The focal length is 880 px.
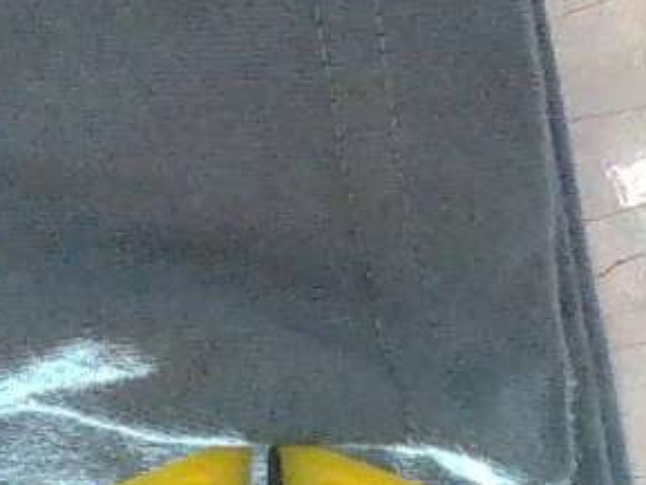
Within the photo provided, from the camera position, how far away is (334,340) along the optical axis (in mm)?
104

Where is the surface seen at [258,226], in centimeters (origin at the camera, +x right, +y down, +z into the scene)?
(-0.8, -0.2, 10.1)

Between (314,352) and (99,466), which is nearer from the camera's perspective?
(314,352)

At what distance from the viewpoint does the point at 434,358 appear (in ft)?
0.344

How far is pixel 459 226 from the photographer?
0.100 m

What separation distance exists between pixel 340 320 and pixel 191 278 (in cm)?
1.8

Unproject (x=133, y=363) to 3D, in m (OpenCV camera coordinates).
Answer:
(-0.022, 0.014, 0.101)

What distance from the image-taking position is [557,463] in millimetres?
107

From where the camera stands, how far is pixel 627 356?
12.4 cm

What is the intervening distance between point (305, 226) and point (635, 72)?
0.042 meters

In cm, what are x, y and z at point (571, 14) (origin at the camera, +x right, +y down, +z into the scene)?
(2.8, -2.6, 9.9)

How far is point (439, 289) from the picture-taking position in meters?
0.103

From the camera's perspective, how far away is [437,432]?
10.5 cm

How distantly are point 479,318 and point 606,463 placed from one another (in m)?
0.037

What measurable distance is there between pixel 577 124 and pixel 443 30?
24 millimetres

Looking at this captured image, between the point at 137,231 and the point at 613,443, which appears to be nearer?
the point at 137,231

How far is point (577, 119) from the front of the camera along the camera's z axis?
0.106 metres

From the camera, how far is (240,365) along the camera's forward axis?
102 mm

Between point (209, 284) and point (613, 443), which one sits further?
point (613, 443)
